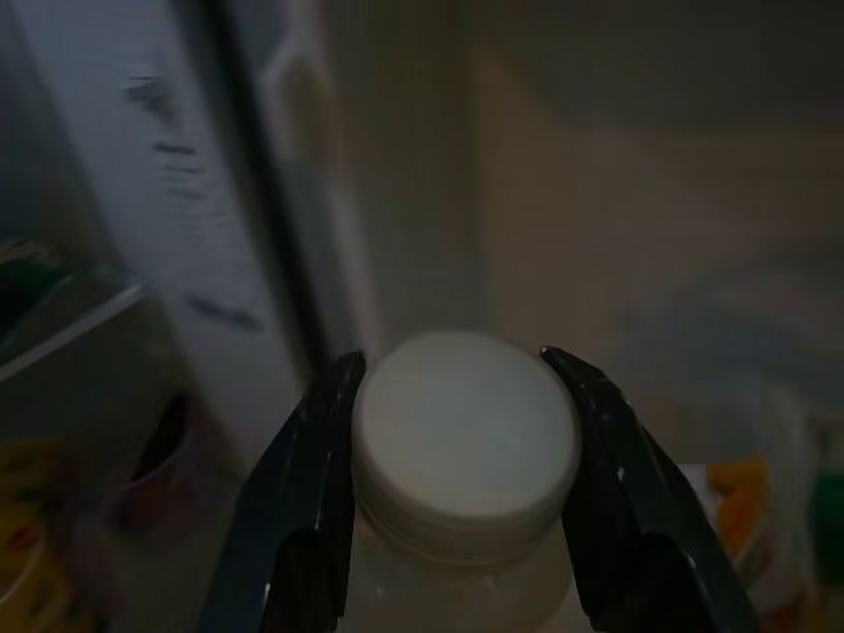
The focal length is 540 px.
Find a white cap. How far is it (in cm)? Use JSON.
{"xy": [467, 451], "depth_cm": 7.6}
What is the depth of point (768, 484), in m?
0.149
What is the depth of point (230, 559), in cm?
6.2
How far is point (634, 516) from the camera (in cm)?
6.5
